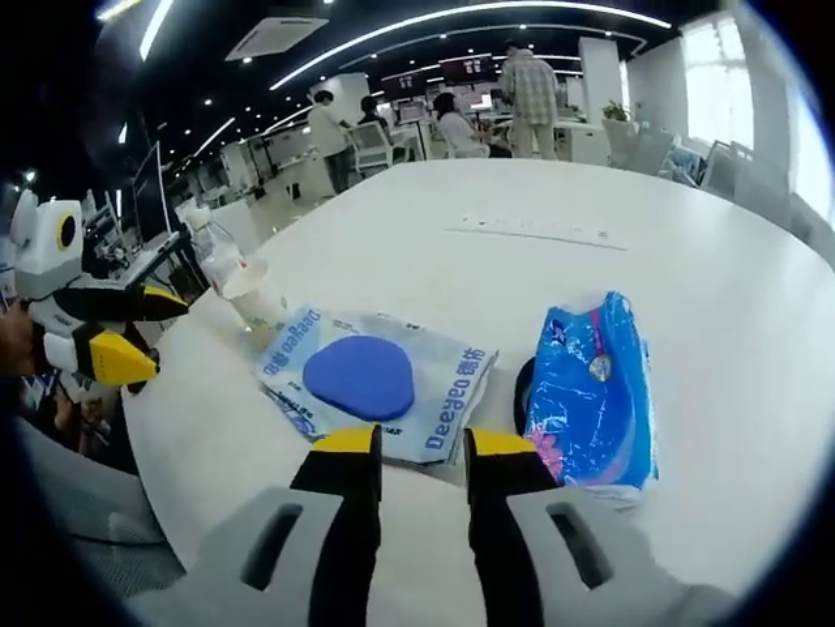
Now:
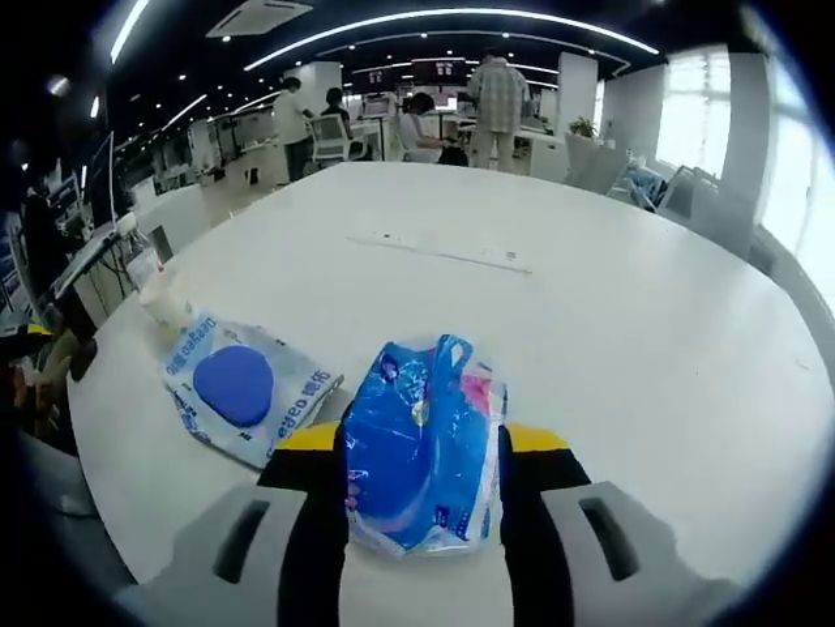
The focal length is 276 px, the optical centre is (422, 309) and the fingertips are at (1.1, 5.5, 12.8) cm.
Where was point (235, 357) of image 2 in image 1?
[357, 347]
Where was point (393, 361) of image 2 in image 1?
[560, 325]
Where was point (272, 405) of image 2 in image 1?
[417, 392]
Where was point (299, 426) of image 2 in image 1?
[468, 406]
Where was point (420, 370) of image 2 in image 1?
[586, 331]
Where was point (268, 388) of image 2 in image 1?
[407, 375]
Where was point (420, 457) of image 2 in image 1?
[614, 408]
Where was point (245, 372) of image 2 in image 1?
[376, 362]
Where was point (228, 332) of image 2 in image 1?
[340, 323]
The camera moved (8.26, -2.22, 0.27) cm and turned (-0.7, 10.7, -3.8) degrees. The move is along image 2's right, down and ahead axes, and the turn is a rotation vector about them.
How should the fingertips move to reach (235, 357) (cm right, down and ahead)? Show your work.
Match in image 1: (357, 347)
Lens distortion: too large to triangulate
Estimated depth: about 23.2 cm
Right of the camera: about -19.0 cm
Down from the camera: about 4.9 cm
Offset = (right, down, depth) - fingertips = (-19.0, 4.9, 23.2) - (1.1, 5.5, 12.8) = (-20.1, -0.6, 10.4) cm
Between the fingers? no
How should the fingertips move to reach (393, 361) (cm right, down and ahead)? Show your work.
Match in image 1: (560, 325)
Lens distortion: too large to triangulate
Estimated depth: about 19.1 cm
Right of the camera = (x - centre x) * depth / focal length = (393 - 422) * 19.1 / 276 = -2.0 cm
Down from the camera = (y - centre y) * depth / focal length = (361 - 309) * 19.1 / 276 = 3.6 cm
Offset = (right, down, depth) - fingertips = (-2.0, 3.6, 19.1) - (1.1, 5.5, 12.8) = (-3.1, -1.9, 6.3) cm
Between the fingers? no
